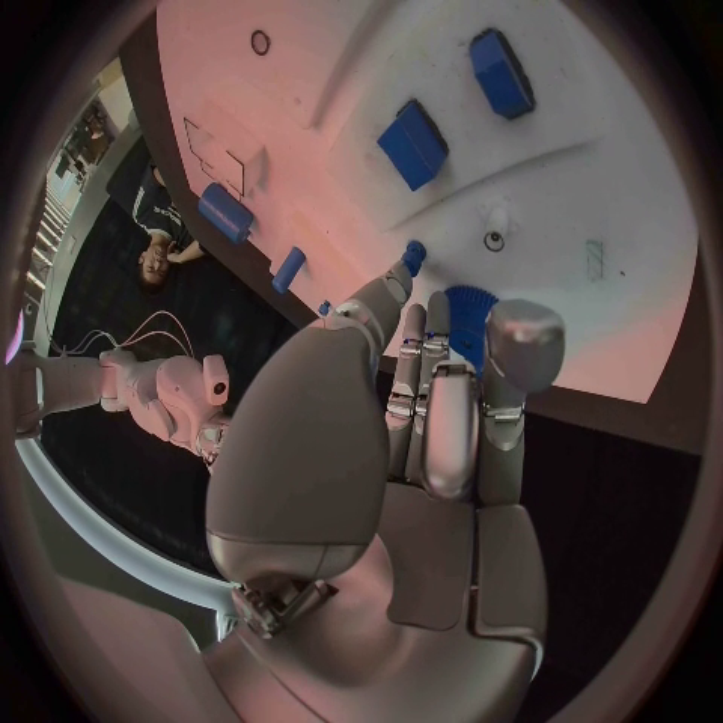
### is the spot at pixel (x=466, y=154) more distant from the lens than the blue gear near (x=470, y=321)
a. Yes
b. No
b.

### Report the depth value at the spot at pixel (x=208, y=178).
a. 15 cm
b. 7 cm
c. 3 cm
a.

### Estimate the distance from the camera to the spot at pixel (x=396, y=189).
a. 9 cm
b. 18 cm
a.

